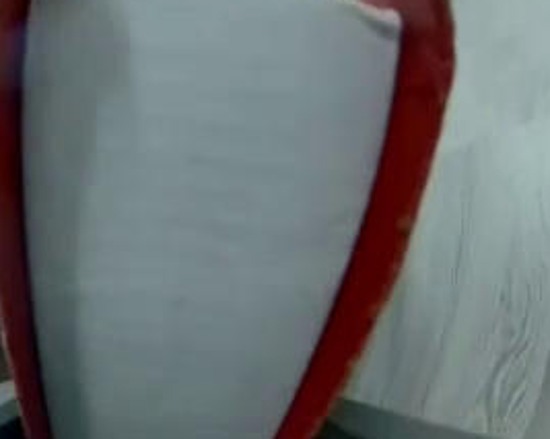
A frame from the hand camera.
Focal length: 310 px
Q: 90 millimeters — is the point at (108, 402) closer than that to the camera?
A: Yep
Q: distance camera the book located at (207, 205)
Report lengths in millimeters. Tell me briefly.
A: Approximately 49 millimeters.
Q: Work out how far the point at (108, 421) is from the camera's viewpoint. Report lengths in millimeters. Answer in a sentence.
A: It's 59 millimeters away.
Q: So how far away from us is the point at (207, 386) in this picture? Report lengths in millimeters. Tell me briefly.
A: Maybe 61 millimeters.
Q: Please tell me the depth of the point at (217, 400) as seen from the camera. Report lengths in millimeters. Tell me briefly.
A: 63 millimeters or so.
Q: how about the point at (151, 339), is it farther than 100 millimeters from the camera
A: Nope
Q: How far back from the lens is the point at (221, 170)? Report lengths in millimeters. Answer in a sentence.
A: The camera is 48 millimeters from the point at (221, 170).
